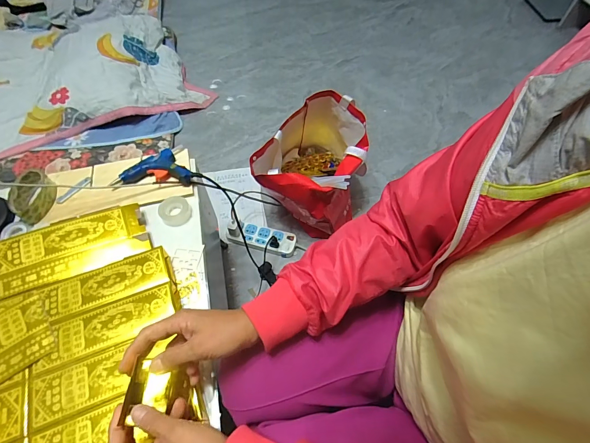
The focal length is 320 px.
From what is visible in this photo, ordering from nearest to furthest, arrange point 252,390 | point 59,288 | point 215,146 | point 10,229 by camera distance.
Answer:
point 252,390, point 59,288, point 10,229, point 215,146

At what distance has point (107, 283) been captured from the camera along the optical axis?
48.4cm

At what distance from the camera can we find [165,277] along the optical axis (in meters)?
0.497

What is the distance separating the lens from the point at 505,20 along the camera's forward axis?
176.9cm

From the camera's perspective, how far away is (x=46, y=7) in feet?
4.797

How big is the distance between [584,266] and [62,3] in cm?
199.7

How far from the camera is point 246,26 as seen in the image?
5.033 ft

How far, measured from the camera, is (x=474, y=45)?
1.631m

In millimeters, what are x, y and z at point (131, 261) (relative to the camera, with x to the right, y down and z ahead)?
(-253, 62, 502)

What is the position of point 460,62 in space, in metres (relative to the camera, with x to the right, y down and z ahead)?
(0.798, -0.764, 1.556)

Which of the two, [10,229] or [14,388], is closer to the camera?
[14,388]

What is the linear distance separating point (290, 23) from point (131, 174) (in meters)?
1.371

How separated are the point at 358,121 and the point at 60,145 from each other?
98.3 cm

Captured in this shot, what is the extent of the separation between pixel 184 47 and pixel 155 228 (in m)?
1.192

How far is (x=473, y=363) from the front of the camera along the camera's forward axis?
0.247 meters

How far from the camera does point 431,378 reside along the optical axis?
0.339 meters

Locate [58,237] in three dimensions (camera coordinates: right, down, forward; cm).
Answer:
(-37.9, 2.6, 51.8)

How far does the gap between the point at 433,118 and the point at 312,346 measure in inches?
47.10

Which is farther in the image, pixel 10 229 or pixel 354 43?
pixel 354 43

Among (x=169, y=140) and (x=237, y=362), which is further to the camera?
(x=169, y=140)

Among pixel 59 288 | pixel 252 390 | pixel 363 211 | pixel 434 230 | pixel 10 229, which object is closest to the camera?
pixel 434 230

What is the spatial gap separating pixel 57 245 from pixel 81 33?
3.604 feet

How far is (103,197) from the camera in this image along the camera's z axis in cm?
59.2
